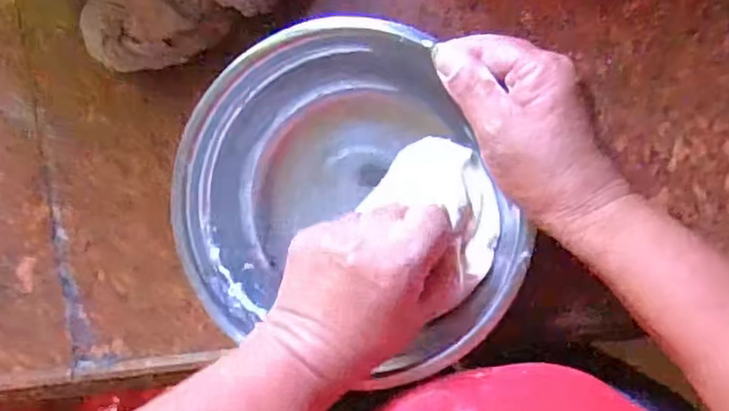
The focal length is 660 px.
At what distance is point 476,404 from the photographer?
33.3 cm

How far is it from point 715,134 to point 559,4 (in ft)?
0.401

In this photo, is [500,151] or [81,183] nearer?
[500,151]

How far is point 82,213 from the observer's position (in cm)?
46.9

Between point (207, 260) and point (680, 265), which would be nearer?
point (680, 265)

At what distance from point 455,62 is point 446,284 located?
0.119m

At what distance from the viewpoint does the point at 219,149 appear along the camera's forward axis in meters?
0.396

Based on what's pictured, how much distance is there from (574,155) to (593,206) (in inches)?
1.05

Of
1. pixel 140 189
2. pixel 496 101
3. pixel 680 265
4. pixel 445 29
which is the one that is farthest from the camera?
pixel 140 189

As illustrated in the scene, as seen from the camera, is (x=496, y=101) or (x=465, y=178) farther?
(x=465, y=178)

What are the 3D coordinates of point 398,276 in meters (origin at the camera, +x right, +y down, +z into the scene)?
(0.017, 0.036, 0.328)

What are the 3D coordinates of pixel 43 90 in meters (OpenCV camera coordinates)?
(-0.227, -0.082, 0.467)

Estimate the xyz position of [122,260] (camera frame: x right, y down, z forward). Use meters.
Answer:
(-0.172, 0.039, 0.468)

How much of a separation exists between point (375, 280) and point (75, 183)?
0.852ft

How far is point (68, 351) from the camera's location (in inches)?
18.59

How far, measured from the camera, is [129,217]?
0.469 metres

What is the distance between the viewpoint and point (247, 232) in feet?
1.380

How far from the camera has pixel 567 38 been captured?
40.2 centimetres

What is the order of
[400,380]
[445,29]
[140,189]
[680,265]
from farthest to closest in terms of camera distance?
[140,189], [445,29], [400,380], [680,265]

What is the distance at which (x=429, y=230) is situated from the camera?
0.330 meters

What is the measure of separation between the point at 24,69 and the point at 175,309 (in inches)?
7.86

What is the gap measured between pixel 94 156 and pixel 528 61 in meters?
0.310

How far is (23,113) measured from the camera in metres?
0.469
